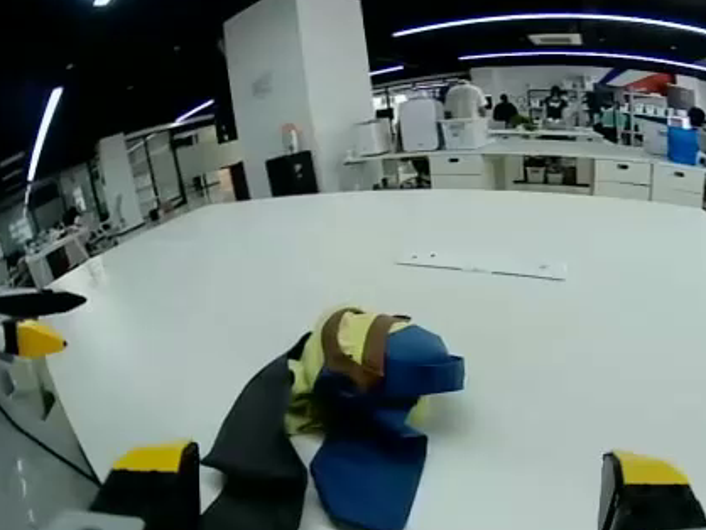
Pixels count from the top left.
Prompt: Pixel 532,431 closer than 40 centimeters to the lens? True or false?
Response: true

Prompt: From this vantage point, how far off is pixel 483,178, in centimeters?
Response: It's about 227 centimeters away.

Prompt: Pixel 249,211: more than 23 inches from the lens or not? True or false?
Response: true

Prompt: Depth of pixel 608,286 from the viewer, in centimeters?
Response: Maybe 43 centimeters.

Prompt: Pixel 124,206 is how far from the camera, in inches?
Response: It's about 206 inches away.

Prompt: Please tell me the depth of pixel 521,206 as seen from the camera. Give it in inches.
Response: Somewhere near 35 inches.

